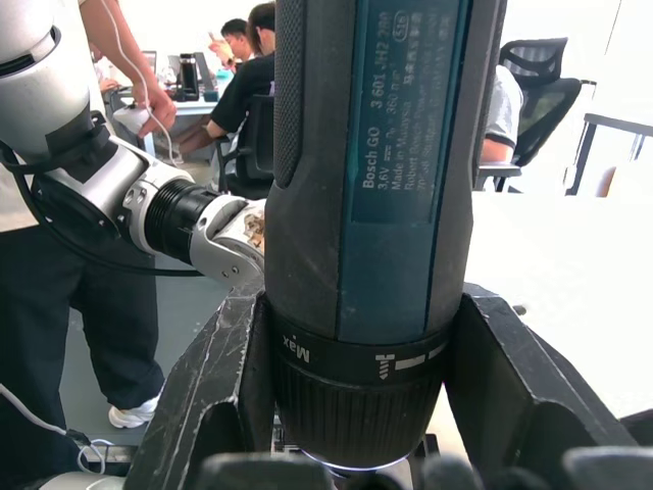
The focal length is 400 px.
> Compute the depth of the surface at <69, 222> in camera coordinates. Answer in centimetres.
27.5
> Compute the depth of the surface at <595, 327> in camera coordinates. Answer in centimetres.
33.1
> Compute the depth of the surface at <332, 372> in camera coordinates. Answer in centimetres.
7.1
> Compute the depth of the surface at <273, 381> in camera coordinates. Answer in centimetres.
8.5
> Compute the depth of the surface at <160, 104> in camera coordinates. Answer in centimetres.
77.9
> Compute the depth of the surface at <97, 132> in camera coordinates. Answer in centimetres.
25.6
